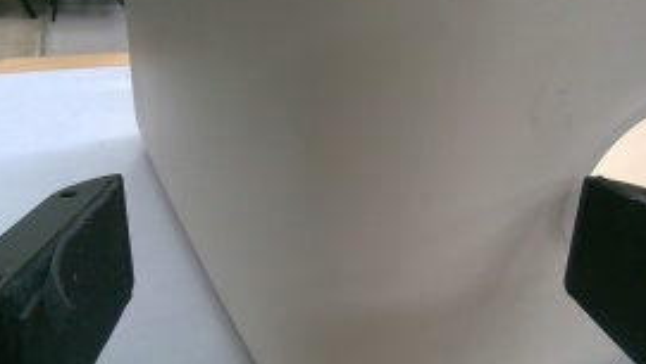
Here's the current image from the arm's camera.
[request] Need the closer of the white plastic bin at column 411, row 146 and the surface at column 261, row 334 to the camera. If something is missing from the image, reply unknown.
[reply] the white plastic bin at column 411, row 146
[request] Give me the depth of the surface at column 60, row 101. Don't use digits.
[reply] thirty-four centimetres
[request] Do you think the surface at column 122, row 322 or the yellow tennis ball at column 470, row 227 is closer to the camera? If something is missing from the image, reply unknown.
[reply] unknown
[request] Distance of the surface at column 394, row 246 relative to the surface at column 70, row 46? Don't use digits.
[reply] two hundred forty-three centimetres
